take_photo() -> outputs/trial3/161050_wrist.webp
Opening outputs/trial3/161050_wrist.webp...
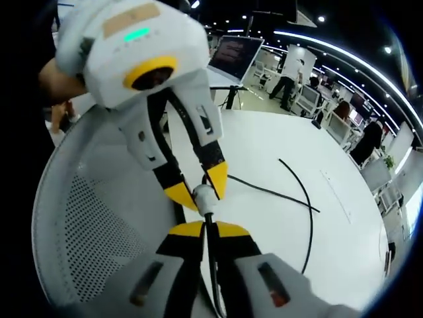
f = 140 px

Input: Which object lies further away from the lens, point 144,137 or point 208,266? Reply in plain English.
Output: Between point 144,137 and point 208,266, the greater distance from the camera belongs to point 208,266.
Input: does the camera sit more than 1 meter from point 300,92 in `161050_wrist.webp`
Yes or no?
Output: Yes
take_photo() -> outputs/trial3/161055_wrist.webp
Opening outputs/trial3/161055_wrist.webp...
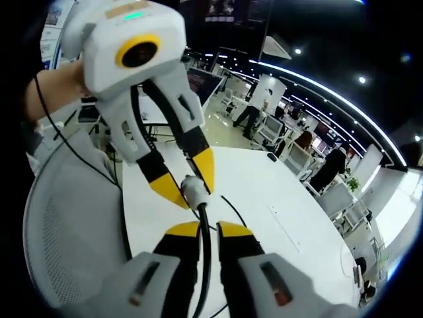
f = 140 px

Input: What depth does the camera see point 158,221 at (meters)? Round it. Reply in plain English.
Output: Point 158,221 lies at roughly 0.35 meters from the camera.
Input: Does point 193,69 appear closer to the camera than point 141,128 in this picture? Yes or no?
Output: No
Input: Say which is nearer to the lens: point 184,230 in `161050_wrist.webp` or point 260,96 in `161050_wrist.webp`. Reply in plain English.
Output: Checking point 184,230 in `161050_wrist.webp` against point 260,96 in `161050_wrist.webp`, the one with less depth is point 184,230 in `161050_wrist.webp`.
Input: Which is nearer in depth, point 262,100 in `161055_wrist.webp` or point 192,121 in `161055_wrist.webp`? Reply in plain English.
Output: Of point 192,121 in `161055_wrist.webp` and point 262,100 in `161055_wrist.webp`, the one nearer the lens is point 192,121 in `161055_wrist.webp`.
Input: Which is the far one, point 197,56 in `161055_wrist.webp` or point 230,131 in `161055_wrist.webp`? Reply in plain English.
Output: In terms of distance to the camera, between point 197,56 in `161055_wrist.webp` and point 230,131 in `161055_wrist.webp` the larger belongs to point 197,56 in `161055_wrist.webp`.
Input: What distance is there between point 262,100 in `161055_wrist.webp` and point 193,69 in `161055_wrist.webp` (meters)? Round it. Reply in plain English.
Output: The estimated distance from point 193,69 in `161055_wrist.webp` to point 262,100 in `161055_wrist.webp` is 3.06 meters.
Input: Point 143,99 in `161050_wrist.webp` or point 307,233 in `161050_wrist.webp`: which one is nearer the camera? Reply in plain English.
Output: Between point 143,99 in `161050_wrist.webp` and point 307,233 in `161050_wrist.webp`, the lens is nearest to point 143,99 in `161050_wrist.webp`.
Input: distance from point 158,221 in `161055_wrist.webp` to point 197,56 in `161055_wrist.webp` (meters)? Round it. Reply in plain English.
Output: distance from point 158,221 in `161055_wrist.webp` to point 197,56 in `161055_wrist.webp` is roughly 5.74 meters
